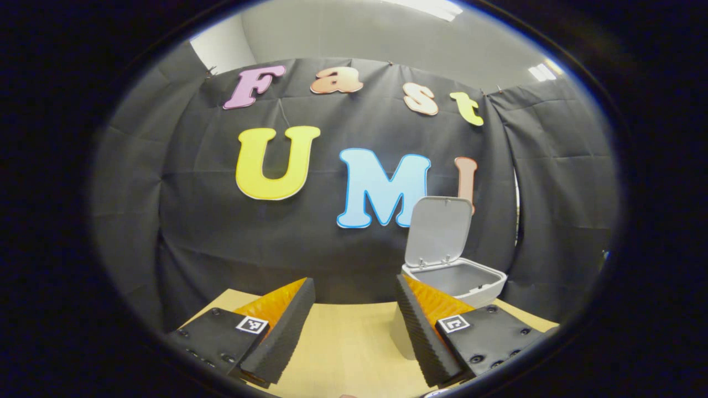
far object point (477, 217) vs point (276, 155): Point (477, 217)
